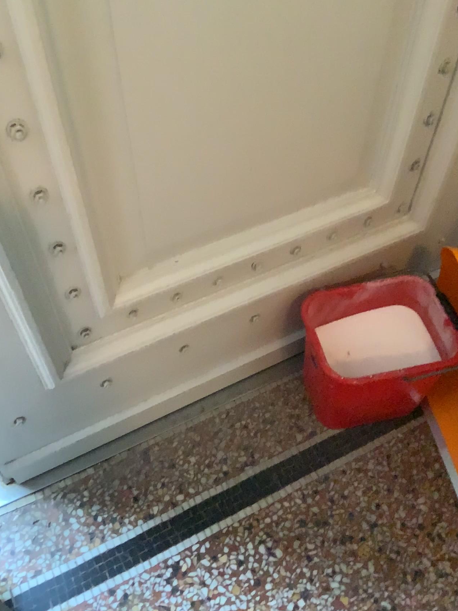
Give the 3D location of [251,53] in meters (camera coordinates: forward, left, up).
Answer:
(0.79, -0.03, 0.35)

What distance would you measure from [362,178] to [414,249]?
38 cm

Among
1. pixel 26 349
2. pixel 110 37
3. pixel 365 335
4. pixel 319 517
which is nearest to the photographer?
pixel 110 37

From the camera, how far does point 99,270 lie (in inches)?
36.7

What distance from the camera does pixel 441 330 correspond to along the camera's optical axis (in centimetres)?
120

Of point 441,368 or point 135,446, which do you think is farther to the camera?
point 135,446

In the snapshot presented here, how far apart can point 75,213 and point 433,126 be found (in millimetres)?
701

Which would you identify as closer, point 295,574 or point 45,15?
point 45,15

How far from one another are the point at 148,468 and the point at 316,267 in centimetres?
57

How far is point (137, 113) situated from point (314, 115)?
1.02ft

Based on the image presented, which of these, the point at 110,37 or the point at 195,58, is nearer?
the point at 110,37

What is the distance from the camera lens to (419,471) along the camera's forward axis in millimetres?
1270

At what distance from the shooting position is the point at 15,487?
1246 mm

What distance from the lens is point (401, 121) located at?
3.38 ft

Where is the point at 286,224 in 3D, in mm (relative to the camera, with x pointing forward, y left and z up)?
(1094, -110, 154)

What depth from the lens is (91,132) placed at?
0.77 meters

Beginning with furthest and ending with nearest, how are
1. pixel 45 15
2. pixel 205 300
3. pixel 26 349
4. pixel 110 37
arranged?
pixel 205 300
pixel 26 349
pixel 110 37
pixel 45 15

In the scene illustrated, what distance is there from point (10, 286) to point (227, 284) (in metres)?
0.44

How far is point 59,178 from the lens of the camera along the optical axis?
767 millimetres

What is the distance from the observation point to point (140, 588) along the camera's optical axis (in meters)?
1.13

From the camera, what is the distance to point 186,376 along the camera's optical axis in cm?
130

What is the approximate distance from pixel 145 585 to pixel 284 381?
542mm

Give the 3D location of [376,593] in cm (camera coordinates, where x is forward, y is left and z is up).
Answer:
(112, -28, -55)
